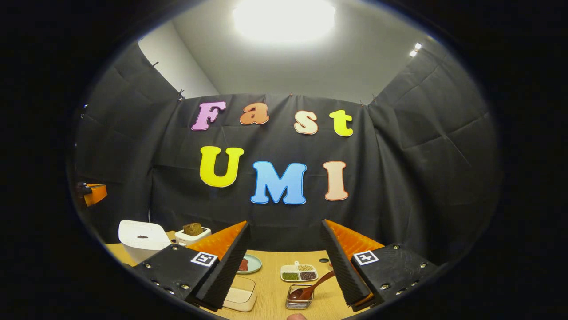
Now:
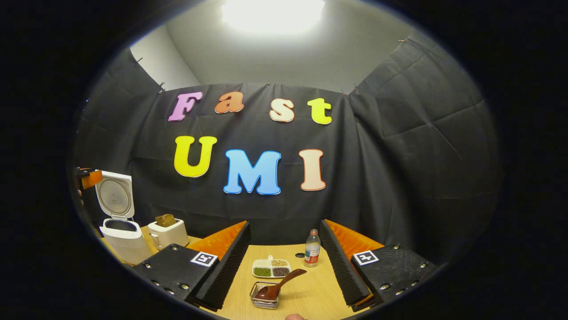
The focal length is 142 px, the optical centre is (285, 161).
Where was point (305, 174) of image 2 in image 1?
[329, 185]
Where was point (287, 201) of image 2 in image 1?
[312, 210]
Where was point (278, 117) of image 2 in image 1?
[302, 129]
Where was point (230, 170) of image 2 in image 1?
[257, 181]
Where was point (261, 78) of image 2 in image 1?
[279, 87]
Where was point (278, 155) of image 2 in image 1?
[303, 167]
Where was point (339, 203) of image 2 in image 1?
[360, 211]
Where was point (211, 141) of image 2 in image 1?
[238, 152]
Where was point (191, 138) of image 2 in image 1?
[218, 149]
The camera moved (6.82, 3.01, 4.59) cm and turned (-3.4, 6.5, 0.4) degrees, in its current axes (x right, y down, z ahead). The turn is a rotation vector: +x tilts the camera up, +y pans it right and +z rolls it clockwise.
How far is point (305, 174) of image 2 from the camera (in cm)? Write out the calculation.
Match in image 1: (329, 185)
Lens distortion: small
With the camera's turn undone = (329, 185) rotated by (3.4, -6.5, -0.4) degrees = (312, 176)
Disparity in x = 312 - 305 = 7 px, too small to triangulate
Depth: about 93.3 cm
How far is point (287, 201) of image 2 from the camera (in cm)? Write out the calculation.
Match in image 1: (312, 210)
Lens distortion: too large to triangulate
Depth: about 87.5 cm
